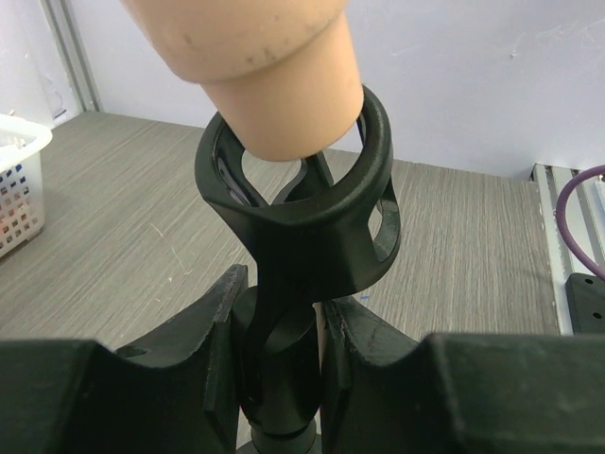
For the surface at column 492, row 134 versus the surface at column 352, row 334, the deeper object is the surface at column 492, row 134.
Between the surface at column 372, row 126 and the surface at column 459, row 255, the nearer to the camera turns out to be the surface at column 372, row 126.
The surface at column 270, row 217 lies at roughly 8.1 centimetres from the camera.
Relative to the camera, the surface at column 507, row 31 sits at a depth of 45.7 centimetres.
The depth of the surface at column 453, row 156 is 55.8 centimetres.
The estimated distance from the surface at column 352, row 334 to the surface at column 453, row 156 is 52.4 centimetres.
